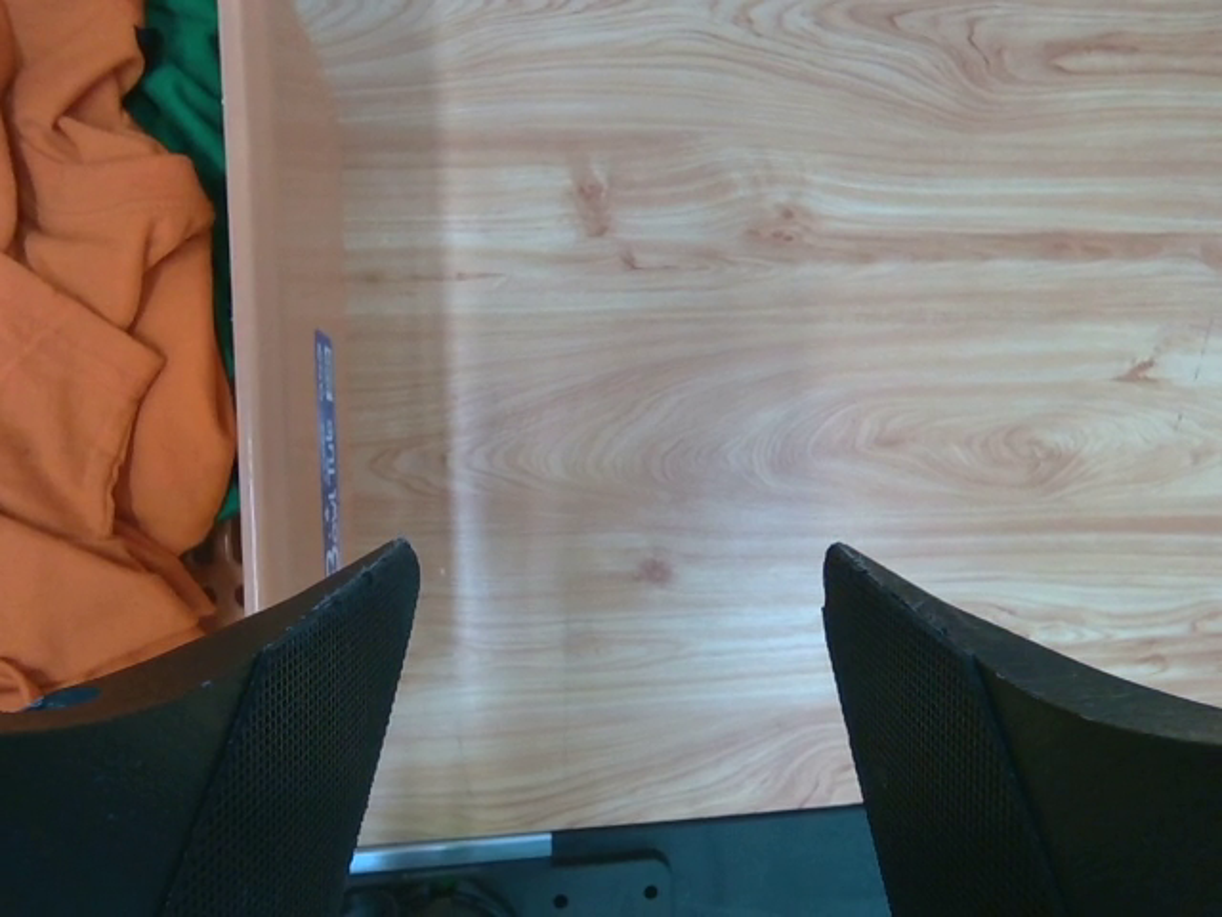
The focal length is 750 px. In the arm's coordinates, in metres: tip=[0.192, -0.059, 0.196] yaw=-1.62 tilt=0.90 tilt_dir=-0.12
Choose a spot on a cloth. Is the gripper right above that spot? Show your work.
Cloth: pixel (117, 409)
Spot straight below the gripper: (580, 523)
Error right in the picture ≈ -0.163 m
Error up in the picture ≈ 0.041 m
Picture right, in the arm's axes = (cos(yaw), sin(yaw)) = (cos(-1.62), sin(-1.62)) = (-0.049, -0.999)
Picture up, in the arm's axes = (-sin(yaw), cos(yaw)) = (0.999, -0.049)
Move = error right * picture right + error up * picture up = -0.163 * (-0.049, -0.999) + 0.041 * (0.999, -0.049) = (0.049, 0.161) m
Target = tip + move = (0.192, -0.059) + (0.049, 0.161) = (0.241, 0.102) m
Length of the move = sqrt(0.049^2 + 0.161^2) = 0.168 m
Lined up (within 0.02 m)? 0.168 >= 0.02, so no
